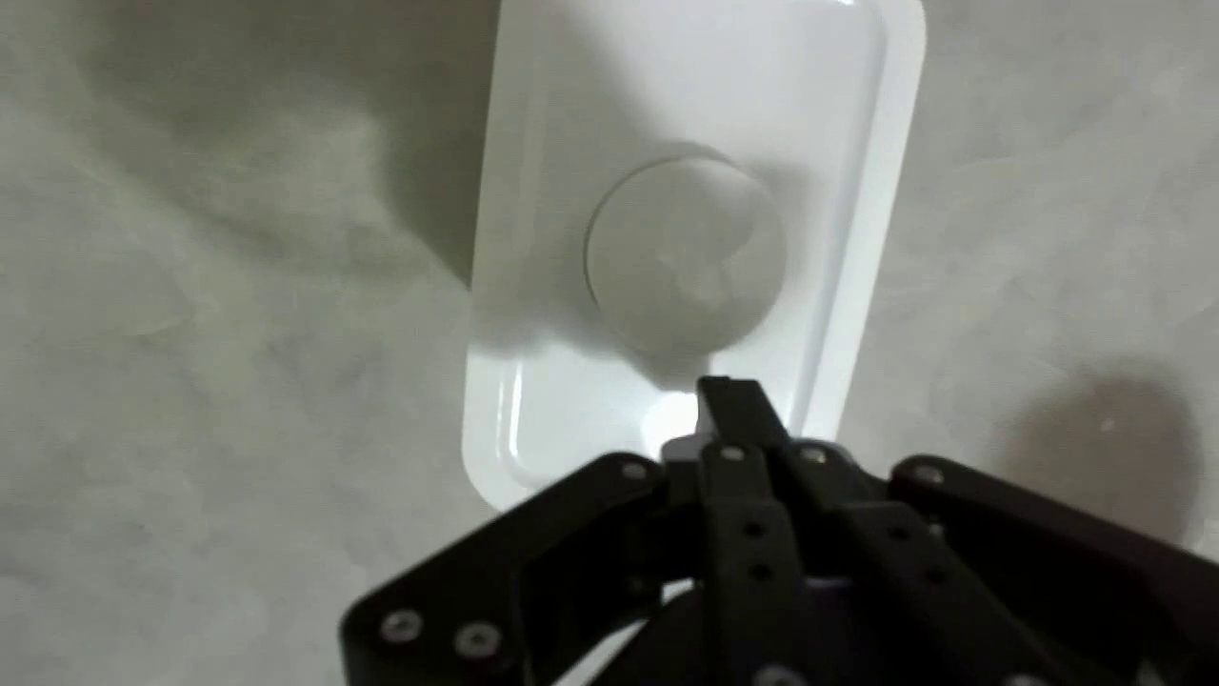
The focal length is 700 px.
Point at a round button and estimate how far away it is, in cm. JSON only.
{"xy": [688, 246], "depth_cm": 17.7}
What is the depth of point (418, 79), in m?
0.318
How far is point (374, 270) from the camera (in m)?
0.341
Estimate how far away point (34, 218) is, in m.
0.320
